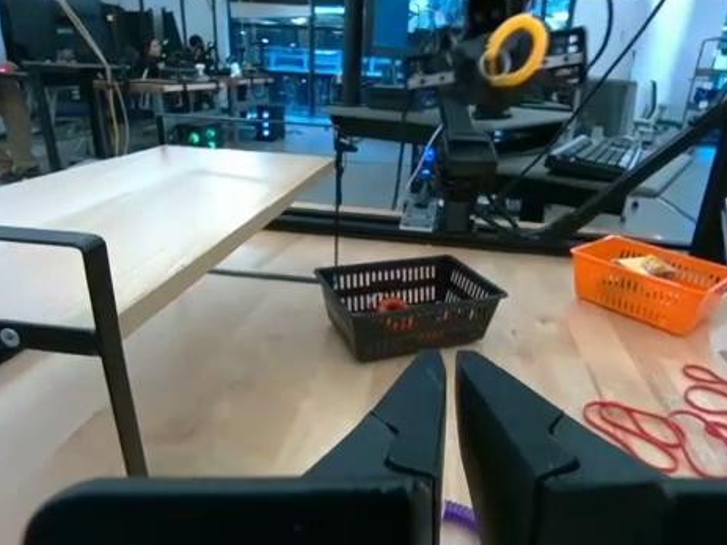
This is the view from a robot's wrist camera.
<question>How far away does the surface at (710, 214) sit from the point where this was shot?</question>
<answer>0.67 meters</answer>
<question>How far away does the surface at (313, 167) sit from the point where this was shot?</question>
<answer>0.50 meters</answer>
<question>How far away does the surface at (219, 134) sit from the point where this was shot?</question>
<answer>4.06 meters</answer>
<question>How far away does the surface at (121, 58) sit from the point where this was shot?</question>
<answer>3.66 meters</answer>
